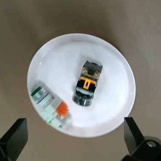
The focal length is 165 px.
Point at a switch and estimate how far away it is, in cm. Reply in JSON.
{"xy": [87, 83], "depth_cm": 24.6}
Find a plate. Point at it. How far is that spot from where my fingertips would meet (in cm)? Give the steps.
Where the fingertips would meet: pixel (75, 120), depth ≈ 16.4 cm
Plate: pixel (115, 85), depth ≈ 27.1 cm
Forward = object depth - fingertip depth = 27.1 - 16.4 = 10.7 cm
Right of the fingertips ≈ 5.8 cm
Down from the fingertips ≈ -1.9 cm
Distance = sqrt(forward^2 + right^2 + down^2) = sqrt(10.7^2 + 5.8^2 + (-1.9)^2) = 12.3 cm
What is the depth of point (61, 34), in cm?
27.3
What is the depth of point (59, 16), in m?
0.267
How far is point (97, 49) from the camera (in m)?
0.260
